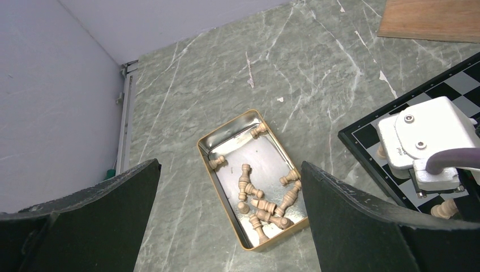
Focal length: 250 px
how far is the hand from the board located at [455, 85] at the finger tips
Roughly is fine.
16 in
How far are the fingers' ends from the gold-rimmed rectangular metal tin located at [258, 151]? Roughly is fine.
11 in
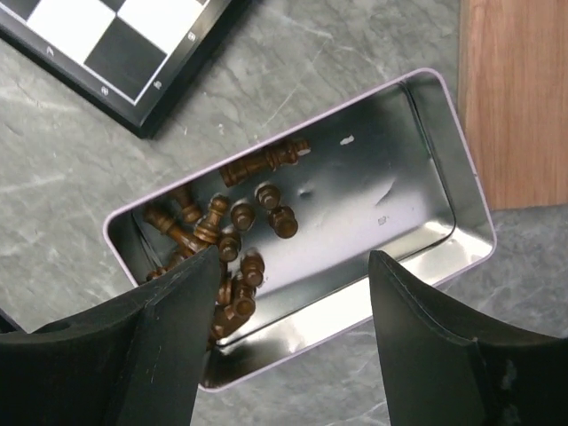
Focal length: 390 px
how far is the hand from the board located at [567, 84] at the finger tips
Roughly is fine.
9 in
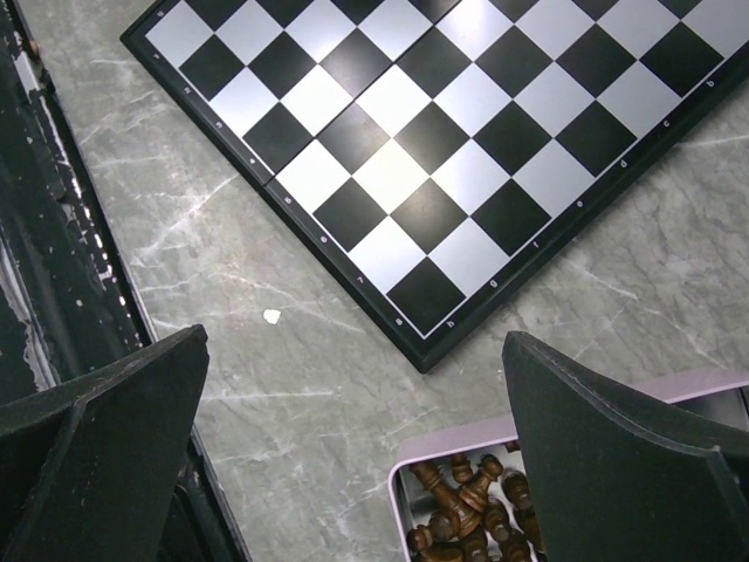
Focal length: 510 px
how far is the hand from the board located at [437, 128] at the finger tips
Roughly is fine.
7 in
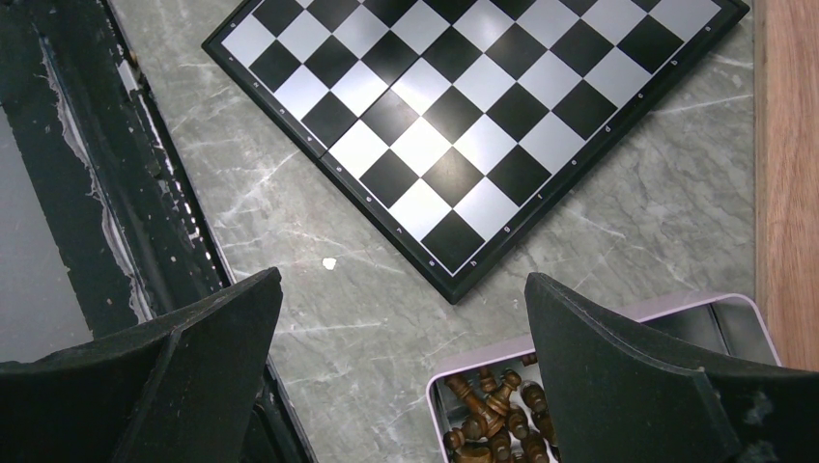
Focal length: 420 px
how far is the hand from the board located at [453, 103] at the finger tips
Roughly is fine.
7 in
